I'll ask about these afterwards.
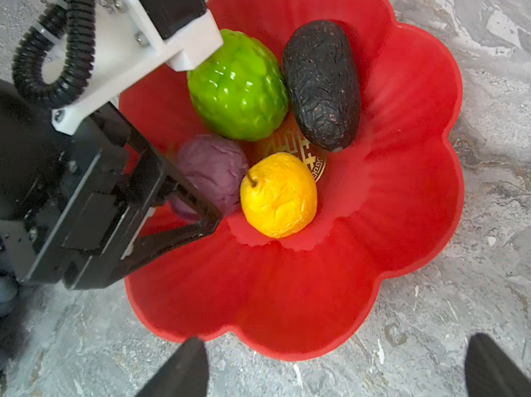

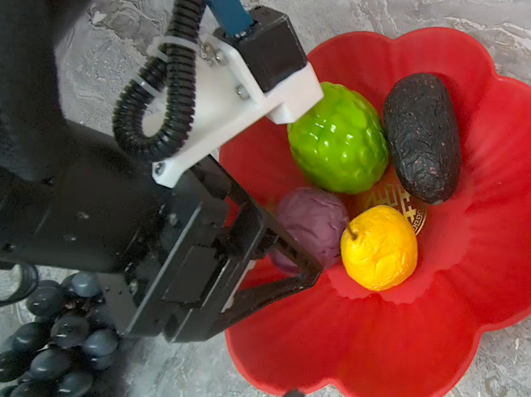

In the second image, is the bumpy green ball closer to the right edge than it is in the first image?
yes
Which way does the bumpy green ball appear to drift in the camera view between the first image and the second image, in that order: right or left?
right
